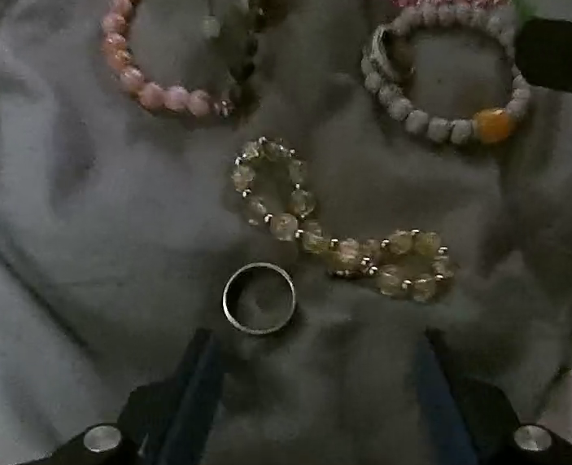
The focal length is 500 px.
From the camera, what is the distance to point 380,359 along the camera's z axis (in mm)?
134

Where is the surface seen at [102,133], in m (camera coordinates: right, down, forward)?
(-0.055, -0.029, 0.140)

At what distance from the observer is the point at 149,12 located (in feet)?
0.52

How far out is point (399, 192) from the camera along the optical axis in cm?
15.5

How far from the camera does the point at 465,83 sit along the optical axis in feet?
0.56

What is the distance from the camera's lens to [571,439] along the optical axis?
0.13 m

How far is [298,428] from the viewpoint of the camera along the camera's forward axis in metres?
0.12

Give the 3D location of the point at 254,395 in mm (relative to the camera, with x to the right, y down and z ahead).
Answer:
(-9, 43, 128)

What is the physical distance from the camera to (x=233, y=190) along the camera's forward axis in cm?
14.7

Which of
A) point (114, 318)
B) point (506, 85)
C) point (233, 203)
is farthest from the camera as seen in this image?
point (506, 85)

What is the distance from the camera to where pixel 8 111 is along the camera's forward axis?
13.1cm

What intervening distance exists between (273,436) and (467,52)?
0.15m

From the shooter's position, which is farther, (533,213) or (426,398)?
(533,213)

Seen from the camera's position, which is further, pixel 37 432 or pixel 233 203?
pixel 233 203

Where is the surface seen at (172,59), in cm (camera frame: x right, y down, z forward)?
(-3.8, -5.6, 15.6)

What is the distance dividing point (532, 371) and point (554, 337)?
16mm

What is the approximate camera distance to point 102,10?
15.3cm

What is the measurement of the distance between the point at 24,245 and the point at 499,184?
147 mm

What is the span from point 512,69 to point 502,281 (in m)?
0.09

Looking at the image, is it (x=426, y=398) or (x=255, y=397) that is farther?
(x=255, y=397)

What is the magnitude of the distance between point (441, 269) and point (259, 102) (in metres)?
0.08

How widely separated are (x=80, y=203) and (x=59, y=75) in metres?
0.04

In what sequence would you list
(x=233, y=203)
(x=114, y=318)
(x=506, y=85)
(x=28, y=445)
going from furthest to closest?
(x=506, y=85), (x=233, y=203), (x=114, y=318), (x=28, y=445)
